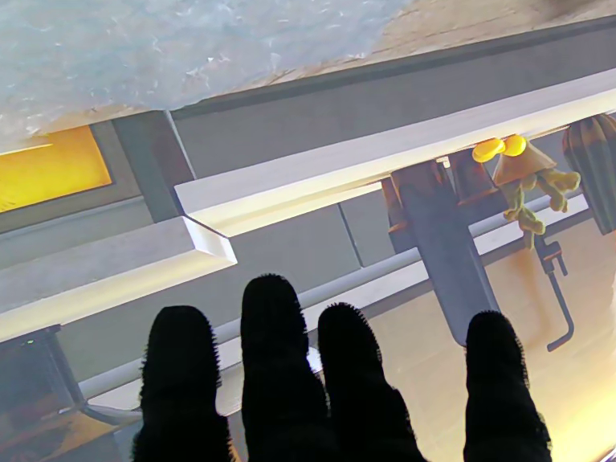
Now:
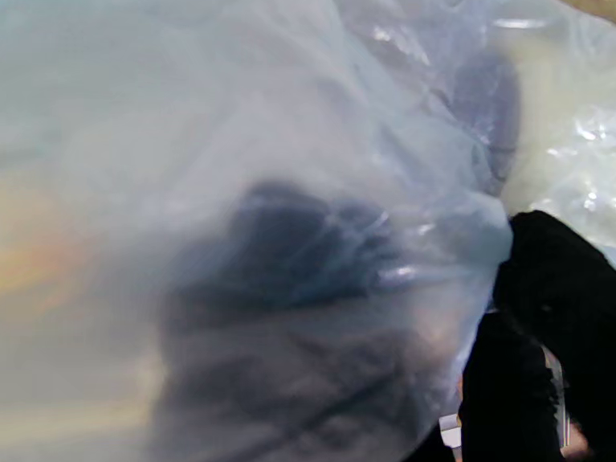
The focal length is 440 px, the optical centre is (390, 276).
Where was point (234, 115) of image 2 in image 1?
out of view
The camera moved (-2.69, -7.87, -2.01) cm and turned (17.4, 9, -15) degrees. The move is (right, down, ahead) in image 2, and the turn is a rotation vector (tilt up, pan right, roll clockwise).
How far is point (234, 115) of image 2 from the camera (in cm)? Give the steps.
Match in image 1: out of view, so can't triangulate
Depth by eye ≈ 8.9 cm
